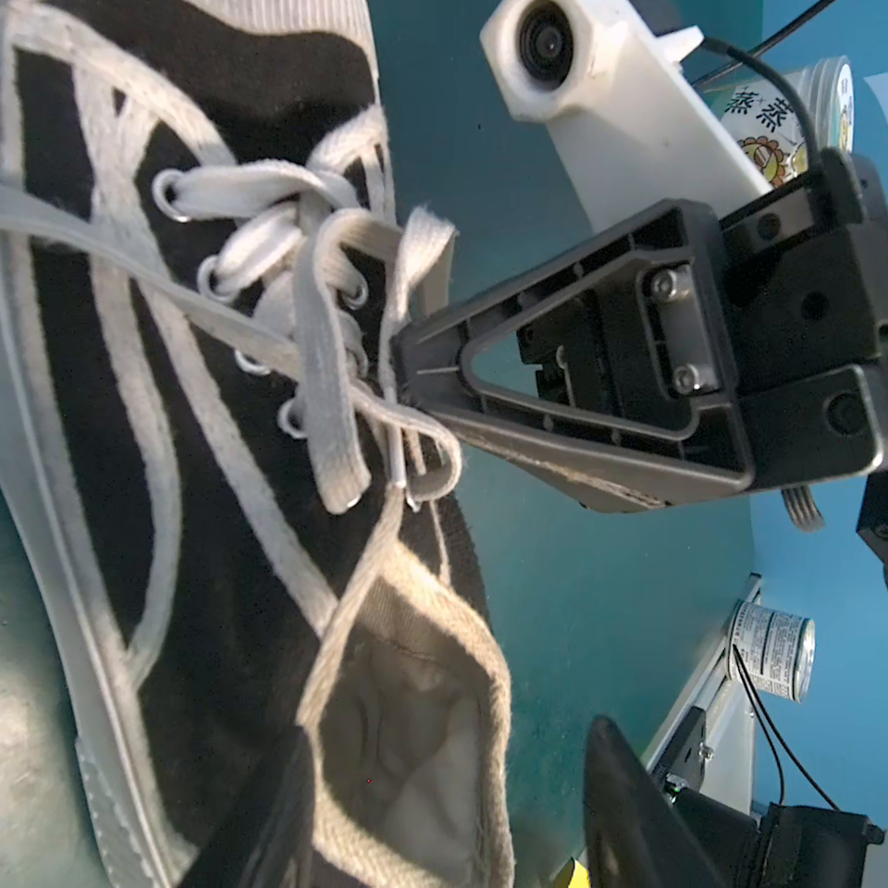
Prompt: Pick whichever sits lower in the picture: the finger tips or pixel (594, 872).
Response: pixel (594, 872)

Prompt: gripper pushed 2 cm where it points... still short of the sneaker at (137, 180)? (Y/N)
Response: Y

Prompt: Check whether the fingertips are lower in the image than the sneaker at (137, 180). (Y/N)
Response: Y

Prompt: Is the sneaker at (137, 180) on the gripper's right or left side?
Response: left

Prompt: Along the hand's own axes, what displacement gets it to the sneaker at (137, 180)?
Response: left: 5.1 cm / up: 6.9 cm / forward: 4.7 cm

